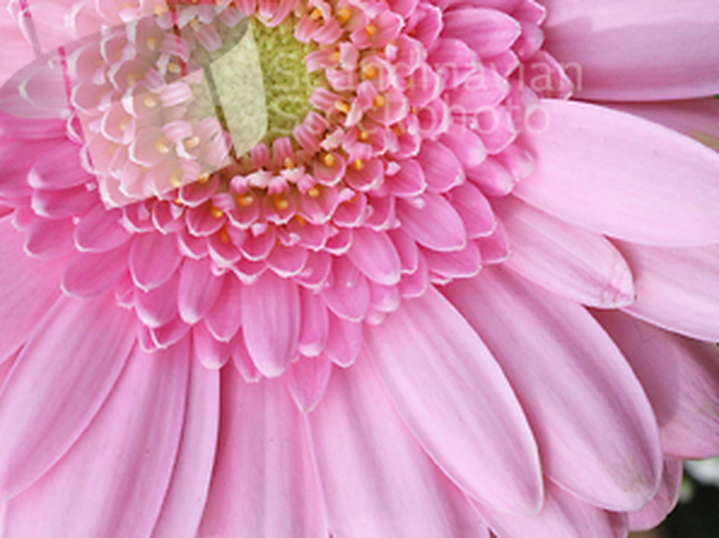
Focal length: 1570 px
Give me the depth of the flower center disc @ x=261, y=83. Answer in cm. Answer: 14.6
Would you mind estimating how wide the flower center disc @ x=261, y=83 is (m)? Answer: 0.012
